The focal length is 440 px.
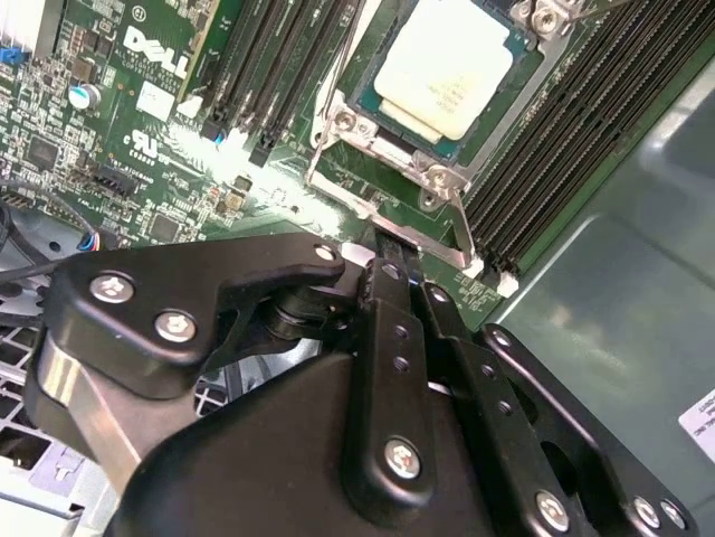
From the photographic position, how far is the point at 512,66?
0.172m

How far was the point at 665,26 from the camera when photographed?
170mm

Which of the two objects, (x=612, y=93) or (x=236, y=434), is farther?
(x=612, y=93)

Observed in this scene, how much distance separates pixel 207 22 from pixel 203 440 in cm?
13.4

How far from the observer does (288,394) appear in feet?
0.238

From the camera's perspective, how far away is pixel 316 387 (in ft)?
0.253

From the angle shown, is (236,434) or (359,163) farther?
(359,163)

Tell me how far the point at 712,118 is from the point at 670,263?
2.60 inches

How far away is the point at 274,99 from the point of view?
7.15 inches

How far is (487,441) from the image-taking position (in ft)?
0.249

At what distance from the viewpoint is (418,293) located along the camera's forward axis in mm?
134

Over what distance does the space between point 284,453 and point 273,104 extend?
0.505 feet

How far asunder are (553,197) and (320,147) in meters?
0.109

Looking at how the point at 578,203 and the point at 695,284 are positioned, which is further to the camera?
the point at 578,203

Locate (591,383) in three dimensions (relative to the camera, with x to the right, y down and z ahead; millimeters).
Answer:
(86, 43, 161)

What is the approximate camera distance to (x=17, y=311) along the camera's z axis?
0.234 meters

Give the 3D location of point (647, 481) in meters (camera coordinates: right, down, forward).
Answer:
(0.058, 0.043, 0.087)

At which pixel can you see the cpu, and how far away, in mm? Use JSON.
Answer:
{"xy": [453, 62], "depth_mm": 170}
